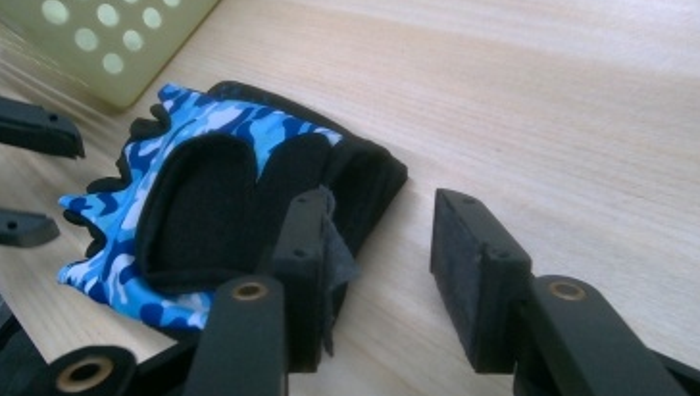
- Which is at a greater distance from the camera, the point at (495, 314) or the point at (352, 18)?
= point at (352, 18)
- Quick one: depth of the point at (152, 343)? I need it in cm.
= 14.3
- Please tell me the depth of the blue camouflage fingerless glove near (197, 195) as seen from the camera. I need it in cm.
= 13.0
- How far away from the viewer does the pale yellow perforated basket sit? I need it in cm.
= 19.7
